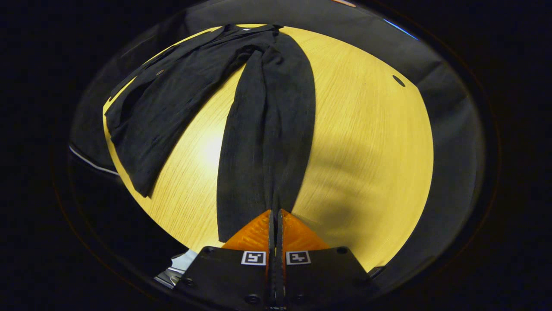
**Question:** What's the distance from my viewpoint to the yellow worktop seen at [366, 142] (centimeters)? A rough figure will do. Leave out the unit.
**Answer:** 16

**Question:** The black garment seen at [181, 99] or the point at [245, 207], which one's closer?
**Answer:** point at [245, 207]

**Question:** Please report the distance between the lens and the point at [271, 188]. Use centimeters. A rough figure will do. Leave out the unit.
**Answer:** 14

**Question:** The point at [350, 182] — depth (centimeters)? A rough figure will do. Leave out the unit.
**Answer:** 15

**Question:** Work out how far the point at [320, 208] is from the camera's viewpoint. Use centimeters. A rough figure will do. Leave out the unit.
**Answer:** 14

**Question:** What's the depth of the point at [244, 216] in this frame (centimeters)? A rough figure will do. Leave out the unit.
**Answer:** 13

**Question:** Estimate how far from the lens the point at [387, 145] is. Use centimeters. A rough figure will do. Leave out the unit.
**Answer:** 16

